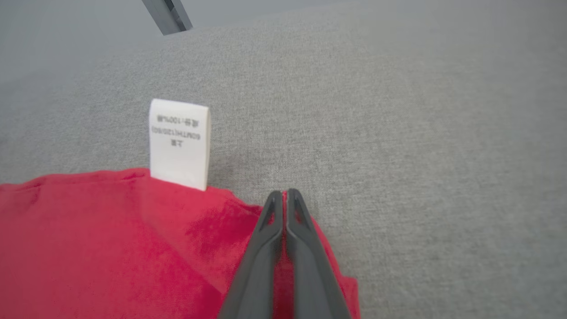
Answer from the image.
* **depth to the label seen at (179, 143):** 9.4 centimeters
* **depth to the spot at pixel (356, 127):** 11.9 centimeters
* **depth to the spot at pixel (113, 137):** 14.3 centimeters
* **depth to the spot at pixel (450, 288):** 7.5 centimeters
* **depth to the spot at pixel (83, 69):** 22.1 centimeters
